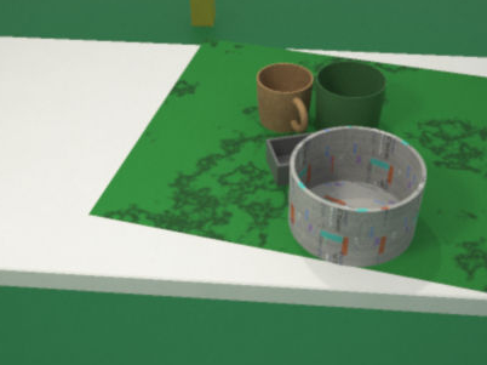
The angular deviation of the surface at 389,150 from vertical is 1 degree.
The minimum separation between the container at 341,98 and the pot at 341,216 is 72 millimeters.
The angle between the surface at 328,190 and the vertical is 90 degrees.
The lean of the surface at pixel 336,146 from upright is 1 degree.
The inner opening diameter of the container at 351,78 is 90 millimeters.
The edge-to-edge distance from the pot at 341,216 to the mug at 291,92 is 73 millimeters.
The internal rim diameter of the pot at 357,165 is 140 millimeters.
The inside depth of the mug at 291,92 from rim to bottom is 62 millimeters.
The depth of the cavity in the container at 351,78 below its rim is 73 millimeters.
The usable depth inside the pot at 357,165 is 79 millimeters.
